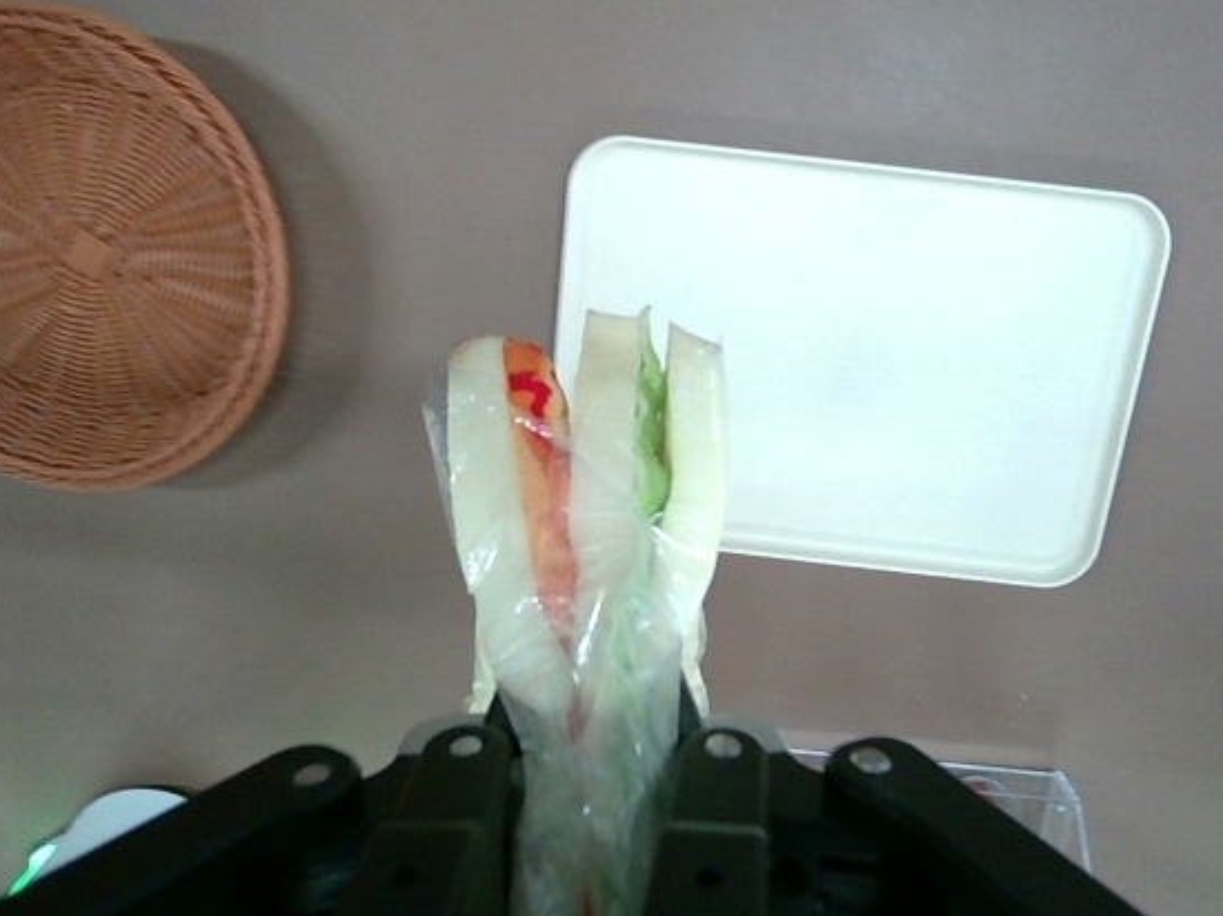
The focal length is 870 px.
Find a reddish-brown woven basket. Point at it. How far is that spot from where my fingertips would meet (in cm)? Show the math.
Where the fingertips would meet: at (604, 677), depth ≈ 16.3 cm
Reddish-brown woven basket: at (116, 227), depth ≈ 55.4 cm
Ahead = object depth − fingertip depth = 55.4 − 16.3 = 39.1 cm
Right of the fingertips ≈ -34.5 cm
Down from the fingertips ≈ -16.4 cm
Straight-line distance = √(ahead² + right² + down²) = √(39.1² + (-34.5)² + (-16.4)²) = 54.7 cm
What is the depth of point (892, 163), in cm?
54.0
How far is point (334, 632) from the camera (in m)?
0.63
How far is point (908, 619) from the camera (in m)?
0.61
